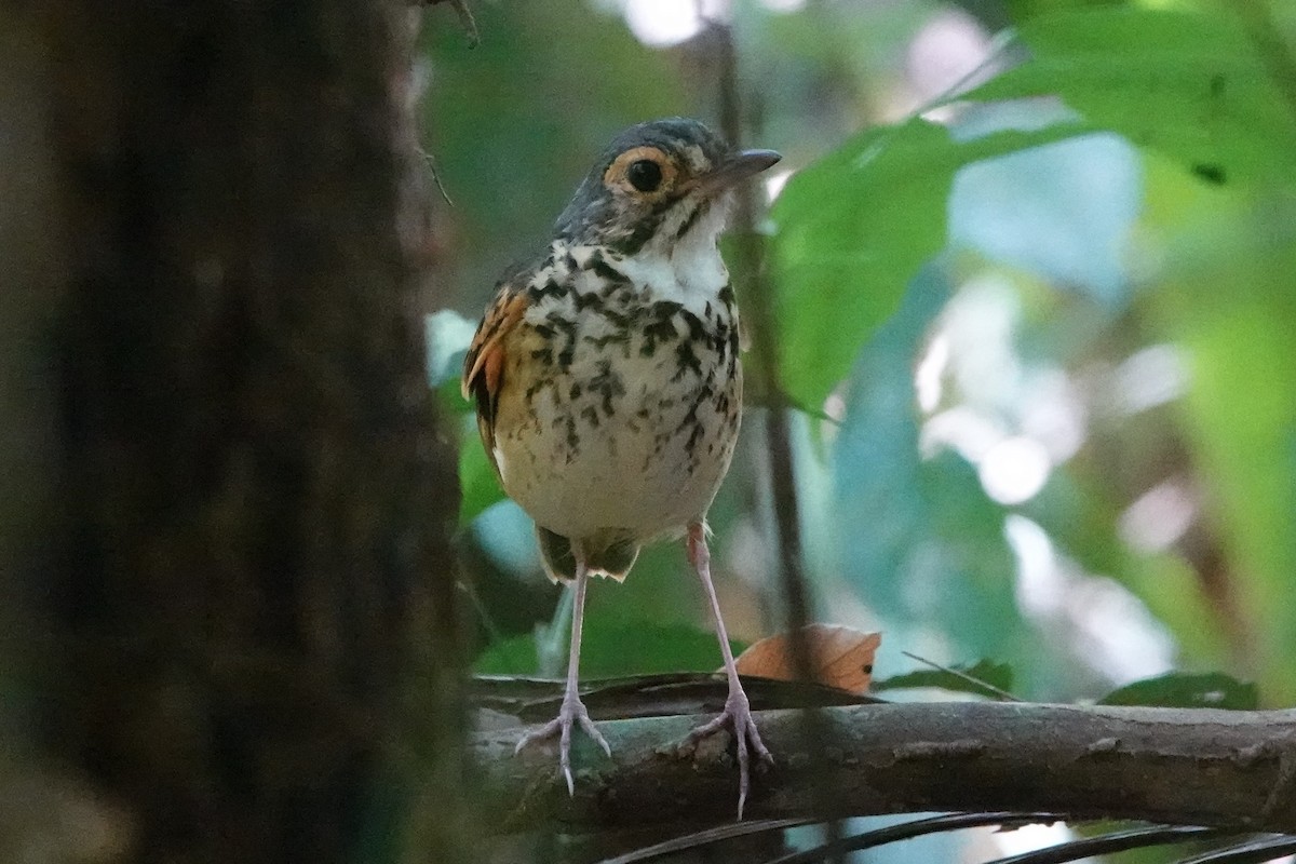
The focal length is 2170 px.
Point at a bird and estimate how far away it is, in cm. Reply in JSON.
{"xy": [622, 382], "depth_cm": 44.3}
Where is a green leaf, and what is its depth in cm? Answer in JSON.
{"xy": [866, 240], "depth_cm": 44.6}
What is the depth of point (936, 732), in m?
0.372
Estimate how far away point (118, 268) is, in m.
0.241
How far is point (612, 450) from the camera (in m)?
0.448
